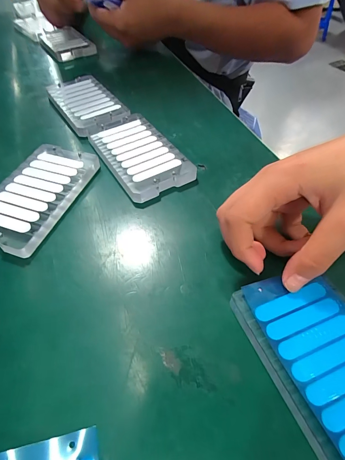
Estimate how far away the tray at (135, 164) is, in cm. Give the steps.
Opposite edges: (118, 121), (168, 189)
True size ≈ 8.8 cm
Apparent size = sqrt((168 - 118)^2 + (189 - 121)^2) = 84 px
Focal length ≈ 280 px
Depth = focal length * true size / apparent size = 280 * 8.8 / 84 = 29.3 cm
